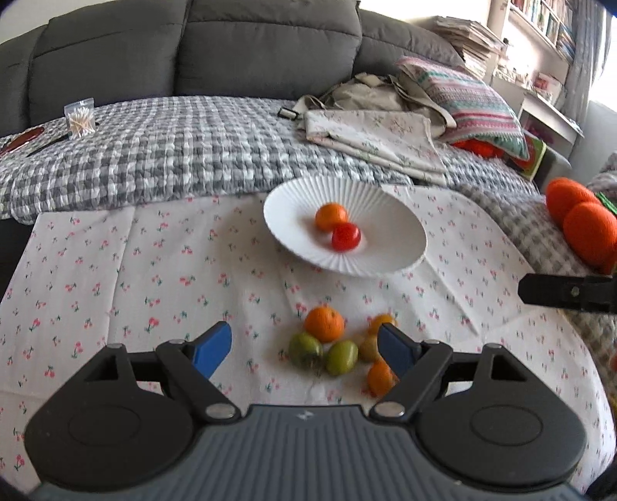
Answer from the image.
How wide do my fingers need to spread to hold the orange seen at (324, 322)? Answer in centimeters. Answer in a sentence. The orange seen at (324, 322) is roughly 3.7 cm across.
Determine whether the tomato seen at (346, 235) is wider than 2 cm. yes
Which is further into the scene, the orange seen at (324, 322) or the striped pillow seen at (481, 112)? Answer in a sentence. Out of the orange seen at (324, 322) and the striped pillow seen at (481, 112), the one further from the camera is the striped pillow.
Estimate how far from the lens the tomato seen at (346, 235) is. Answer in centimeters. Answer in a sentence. Relative to the camera, the tomato seen at (346, 235) sits at a depth of 34.8 cm.
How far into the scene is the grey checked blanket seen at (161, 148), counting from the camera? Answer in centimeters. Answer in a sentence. The z-distance from the camera to the grey checked blanket seen at (161, 148) is 39.8 cm.
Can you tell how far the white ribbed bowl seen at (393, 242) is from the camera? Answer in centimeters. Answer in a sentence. The white ribbed bowl seen at (393, 242) is at a depth of 37.2 cm.
